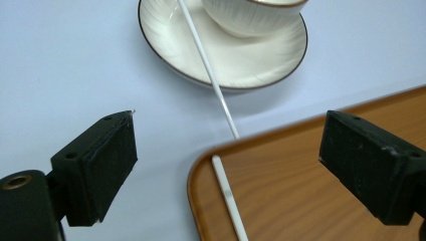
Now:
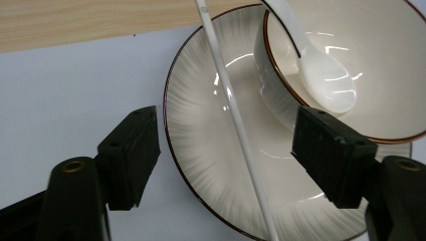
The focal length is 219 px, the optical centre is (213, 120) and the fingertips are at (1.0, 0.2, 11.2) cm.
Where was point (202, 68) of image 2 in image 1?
[166, 2]
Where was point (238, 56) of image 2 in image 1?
out of view
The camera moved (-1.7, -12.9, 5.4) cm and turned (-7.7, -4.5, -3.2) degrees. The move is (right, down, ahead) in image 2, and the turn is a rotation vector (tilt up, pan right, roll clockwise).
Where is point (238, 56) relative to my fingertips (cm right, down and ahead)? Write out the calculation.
Match in image 1: out of view, so can't triangulate
Estimated depth ≈ 18.5 cm
Right of the camera = (x - centre x) × depth / focal length = (238 - 213) × 18.5 / 219 = 2.1 cm
Down from the camera = (y - centre y) × depth / focal length = (56 - 120) × 18.5 / 219 = -5.4 cm
From the fingertips = (right, down, depth) - fingertips = (2.1, -5.4, 18.5) - (1.0, 0.2, 11.2) = (1.1, -5.6, 7.3) cm
Is that point where the fingertips would close? no
